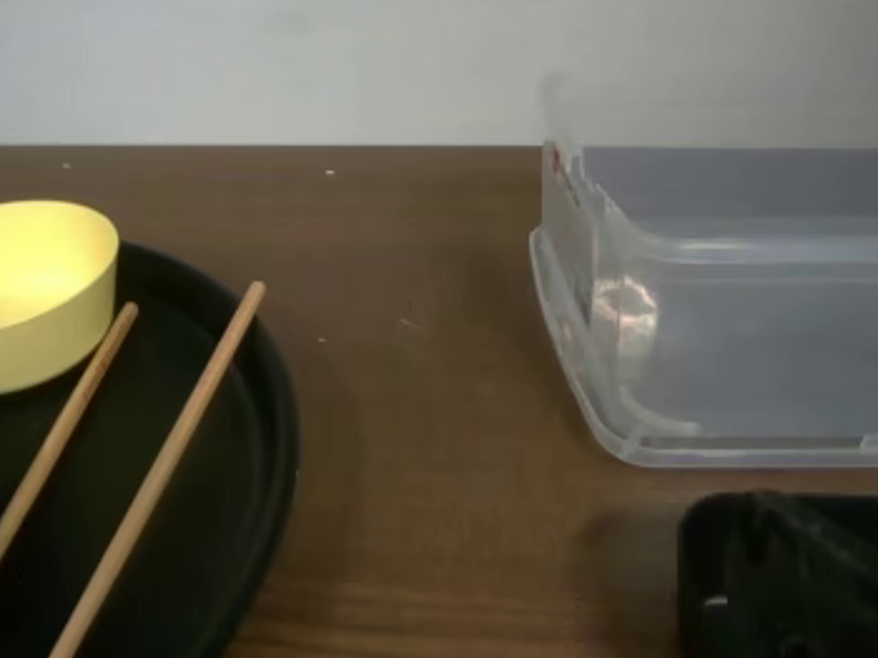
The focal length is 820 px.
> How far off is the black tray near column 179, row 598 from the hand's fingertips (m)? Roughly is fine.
0.22 metres
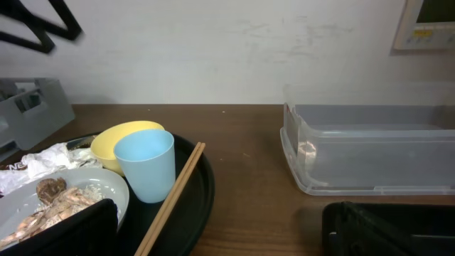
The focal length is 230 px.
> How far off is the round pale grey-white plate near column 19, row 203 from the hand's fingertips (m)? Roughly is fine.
0.37 metres
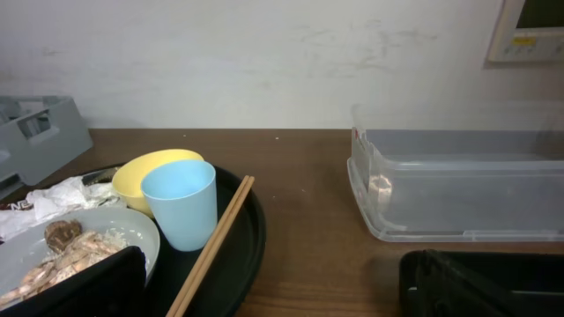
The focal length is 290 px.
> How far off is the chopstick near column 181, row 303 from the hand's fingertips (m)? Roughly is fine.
0.21 metres
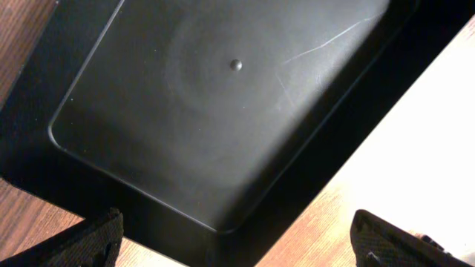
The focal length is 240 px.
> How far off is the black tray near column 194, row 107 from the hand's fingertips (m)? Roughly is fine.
0.11 metres
